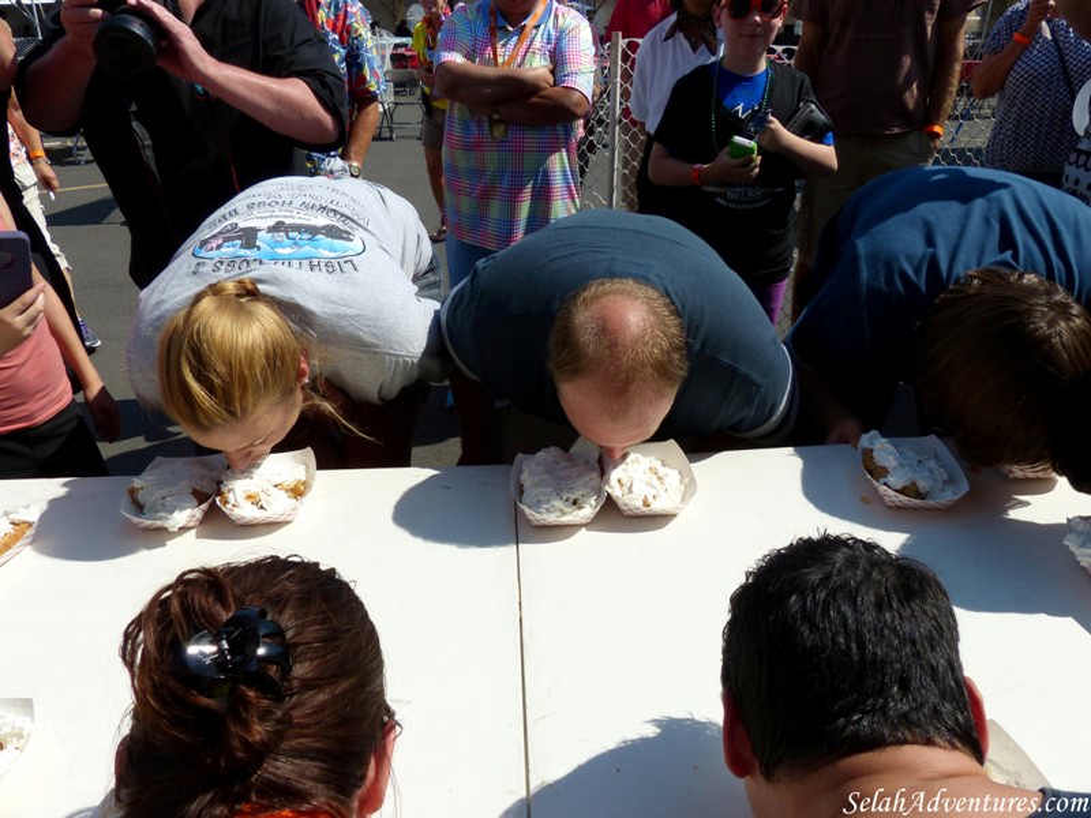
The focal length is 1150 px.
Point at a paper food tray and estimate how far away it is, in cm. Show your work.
Position in the image: (944, 465)
Edges: (865, 475), (964, 475)
Apparent size = 964 − 865 = 99 px
Physical size ≈ 12.5 cm
Depth = focal length × physical size ÷ apparent size = 1150 × 12.5 ÷ 99 = 145.2 cm
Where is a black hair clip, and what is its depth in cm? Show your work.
Position in the image: (236, 656)
Edges: (183, 672), (282, 641)
Apparent size = √((282 − 183)² + (672 − 641)²) = 104 px
Physical size ≈ 8.1 cm
Depth = focal length × physical size ÷ apparent size = 1150 × 8.1 ÷ 104 = 89.6 cm
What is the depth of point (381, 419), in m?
1.635
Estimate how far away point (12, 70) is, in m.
1.718
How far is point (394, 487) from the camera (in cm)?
148.6
